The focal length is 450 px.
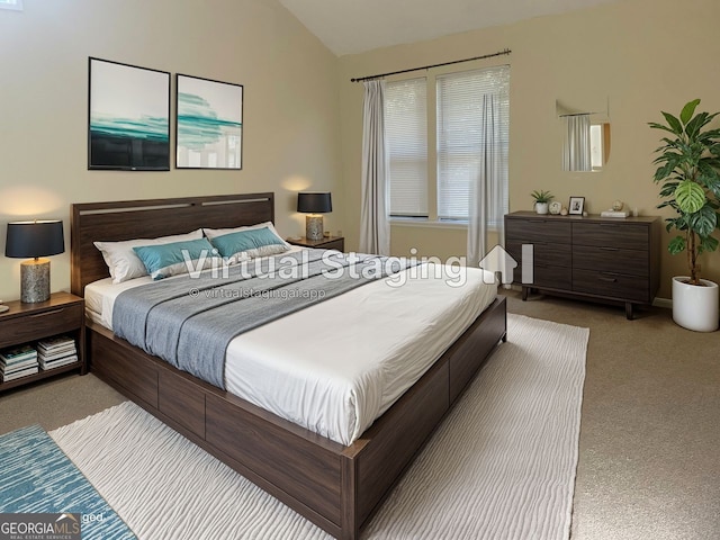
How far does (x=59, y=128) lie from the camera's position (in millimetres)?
3219

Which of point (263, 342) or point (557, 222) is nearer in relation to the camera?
point (263, 342)

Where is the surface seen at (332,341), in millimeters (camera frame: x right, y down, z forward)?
(-127, 329, 2080)

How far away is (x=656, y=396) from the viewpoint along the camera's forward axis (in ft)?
8.89

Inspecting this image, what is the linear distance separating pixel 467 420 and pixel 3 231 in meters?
3.18

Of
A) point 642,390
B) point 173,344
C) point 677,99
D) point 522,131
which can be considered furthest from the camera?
point 522,131

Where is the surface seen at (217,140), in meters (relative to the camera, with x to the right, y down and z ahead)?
(-1.35, -1.23, 4.27)

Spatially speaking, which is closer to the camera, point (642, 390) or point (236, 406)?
point (236, 406)

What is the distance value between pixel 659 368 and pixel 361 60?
457 centimetres

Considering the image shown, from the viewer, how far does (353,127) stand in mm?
5762

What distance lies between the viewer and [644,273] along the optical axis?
388 centimetres

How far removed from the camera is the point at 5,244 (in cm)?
302

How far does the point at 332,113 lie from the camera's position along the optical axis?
18.7 ft

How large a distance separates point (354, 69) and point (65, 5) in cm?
324

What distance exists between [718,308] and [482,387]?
2.36m

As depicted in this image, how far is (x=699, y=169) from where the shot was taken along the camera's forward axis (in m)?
3.55

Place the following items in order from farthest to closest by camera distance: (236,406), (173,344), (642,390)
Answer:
1. (642,390)
2. (173,344)
3. (236,406)

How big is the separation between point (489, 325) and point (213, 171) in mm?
2872

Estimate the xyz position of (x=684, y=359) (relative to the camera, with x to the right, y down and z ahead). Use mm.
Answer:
(2305, 635, 3211)

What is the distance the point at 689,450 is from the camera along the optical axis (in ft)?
7.16

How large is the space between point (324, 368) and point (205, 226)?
112 inches

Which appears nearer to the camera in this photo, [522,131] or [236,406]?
[236,406]

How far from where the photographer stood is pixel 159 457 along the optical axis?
87.0 inches
